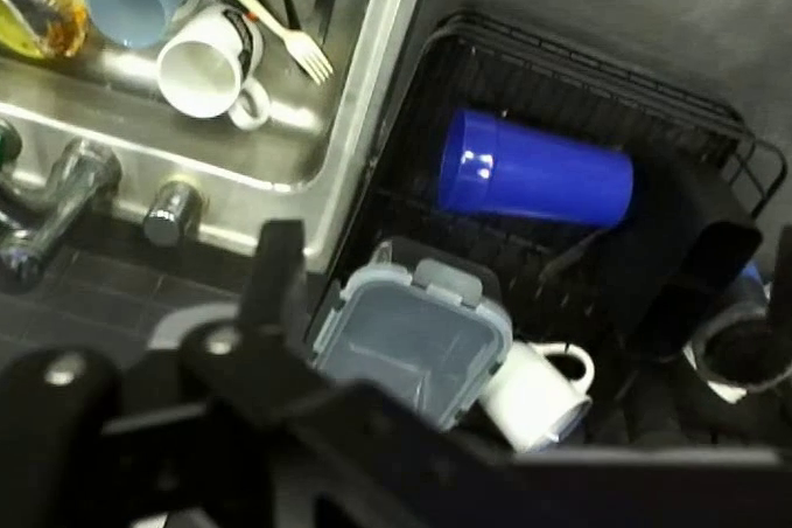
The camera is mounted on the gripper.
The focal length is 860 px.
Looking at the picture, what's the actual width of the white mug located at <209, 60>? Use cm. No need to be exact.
10

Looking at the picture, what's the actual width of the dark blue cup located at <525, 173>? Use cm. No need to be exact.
8

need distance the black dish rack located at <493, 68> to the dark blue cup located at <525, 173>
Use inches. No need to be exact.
4

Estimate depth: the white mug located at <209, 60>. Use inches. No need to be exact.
33

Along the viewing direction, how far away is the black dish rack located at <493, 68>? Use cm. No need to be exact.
78

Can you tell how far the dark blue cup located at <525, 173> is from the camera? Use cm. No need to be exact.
74

